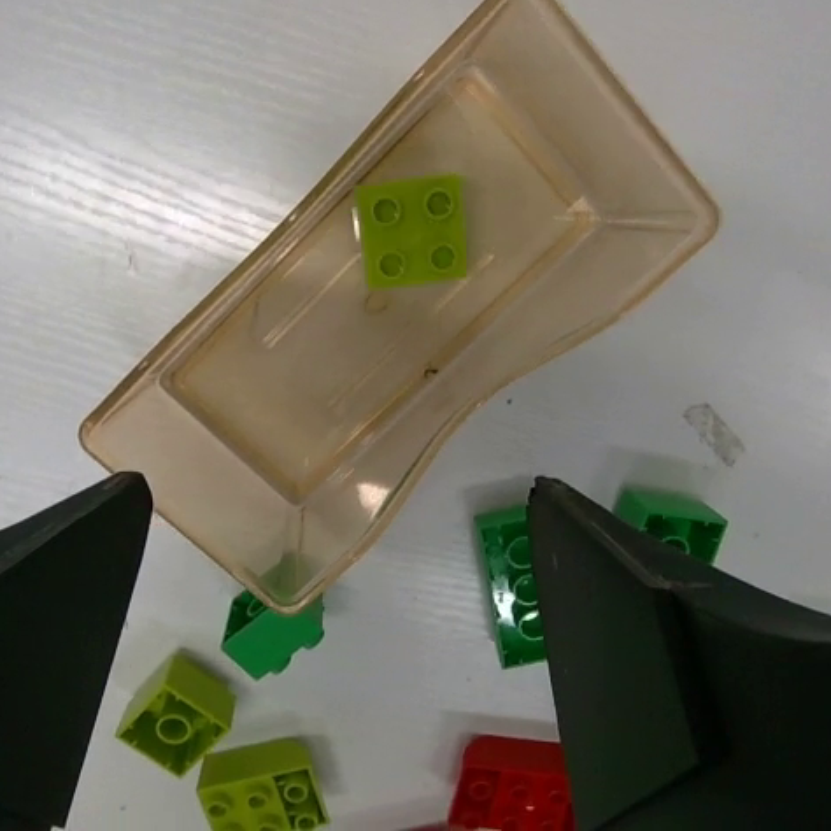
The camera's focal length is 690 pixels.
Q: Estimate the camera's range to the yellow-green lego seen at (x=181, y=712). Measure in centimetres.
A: 25.8
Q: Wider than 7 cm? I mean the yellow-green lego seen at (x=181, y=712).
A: No
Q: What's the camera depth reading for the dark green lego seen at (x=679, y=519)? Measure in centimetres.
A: 24.3
